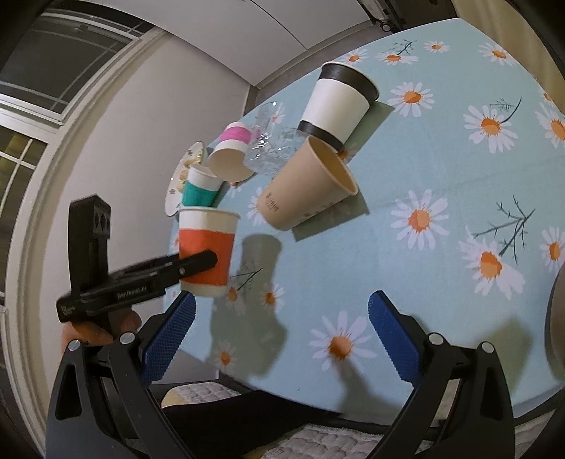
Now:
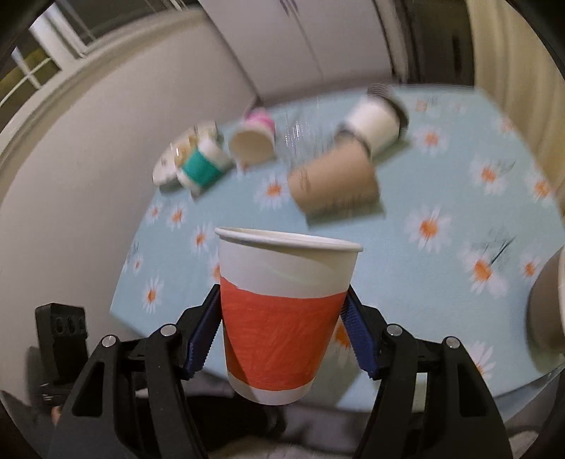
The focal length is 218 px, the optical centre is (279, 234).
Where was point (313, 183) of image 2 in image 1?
[276, 201]
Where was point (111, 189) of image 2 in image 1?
[136, 226]
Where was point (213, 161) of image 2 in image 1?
[204, 186]
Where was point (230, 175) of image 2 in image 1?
[225, 192]
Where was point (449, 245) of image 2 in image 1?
[446, 236]
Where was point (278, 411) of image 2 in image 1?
hidden
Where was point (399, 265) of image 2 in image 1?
[386, 270]
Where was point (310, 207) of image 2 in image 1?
[286, 226]
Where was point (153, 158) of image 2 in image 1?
[167, 184]
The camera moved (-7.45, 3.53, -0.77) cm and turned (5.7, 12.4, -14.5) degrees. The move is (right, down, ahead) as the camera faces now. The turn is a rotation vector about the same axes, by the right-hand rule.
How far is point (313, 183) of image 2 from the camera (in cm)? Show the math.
Same point in image 1: (276, 201)
Lens distortion: small
Corrected for the turn = (276, 201) rotated by (-5.7, -12.4, 14.5) degrees = (235, 217)
Shift in x = 235 - 313 = -78 px
Pixels from centre = 235 - 279 = -44 px
Depth = (focal length × move right - pixels from centre × move ahead) / shift = (218 × (-7.45) - (-44) × (-0.77)) / (-78) = (-1624.1 - 33.88) / (-78) = -1657.98 / (-78) = 21.3 cm
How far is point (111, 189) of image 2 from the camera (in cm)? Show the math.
Same point in image 1: (136, 226)
Lens distortion: too large to triangulate
Depth by eye ≈ 57.3 cm
